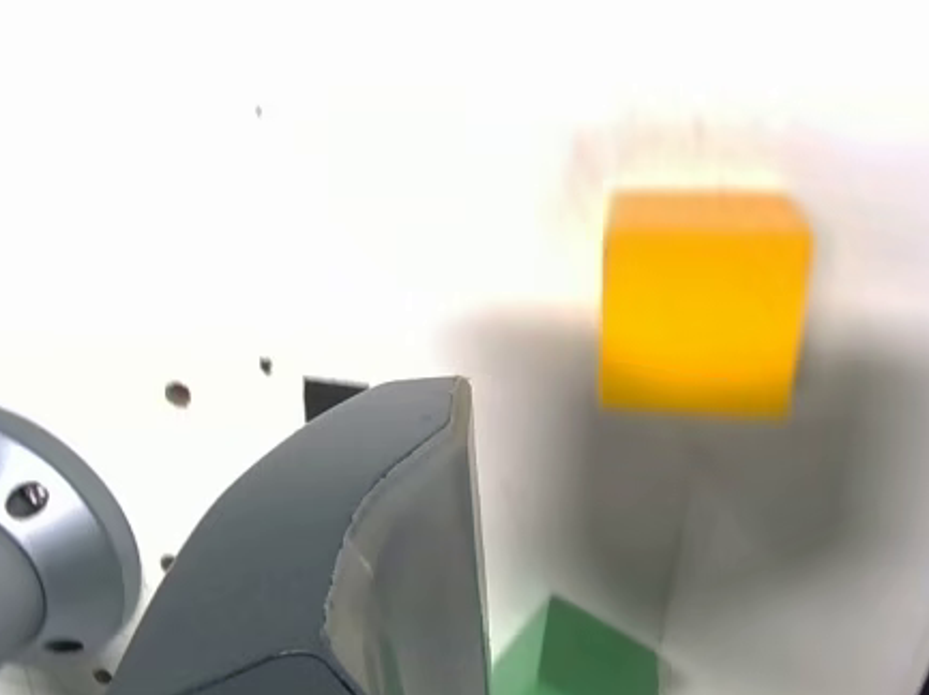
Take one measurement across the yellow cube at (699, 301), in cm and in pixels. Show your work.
True size ≈ 3.9 cm
Opposite edges: (604, 297), (803, 306)
Apparent size = √((803 - 604)² + (306 - 297)²) = 199 px
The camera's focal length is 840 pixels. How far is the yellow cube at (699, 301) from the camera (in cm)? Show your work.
Depth = focal length × true size / apparent size = 840 × 3.9 / 199 = 16.5 cm
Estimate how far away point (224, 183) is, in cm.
21.8
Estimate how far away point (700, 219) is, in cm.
17.3
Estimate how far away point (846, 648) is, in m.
0.250
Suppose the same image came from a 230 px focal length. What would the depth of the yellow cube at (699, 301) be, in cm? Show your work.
Depth = focal length × true size / apparent size = 230 × 3.9 / 199 = 4.5 cm
